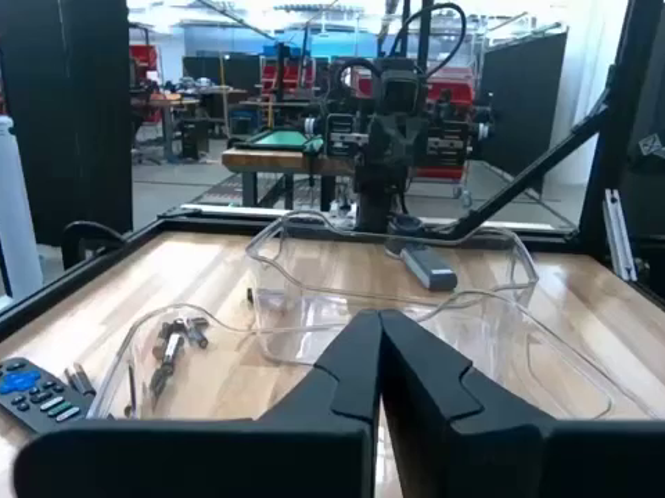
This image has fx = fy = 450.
deeper of the spot at 90,342 and the spot at 559,296 = the spot at 559,296
depth reading for the spot at 121,444 = 3.5 cm
lens-to-spot at 395,284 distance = 60.5 cm
straight-line distance the spot at 121,444 to the spot at 90,342 = 48.4 cm
real distance the spot at 557,278 to the spot at 559,296 = 6.5 cm
the spot at 380,144 to the spot at 395,284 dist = 18.6 cm
the spot at 557,278 range from camera = 63.6 cm
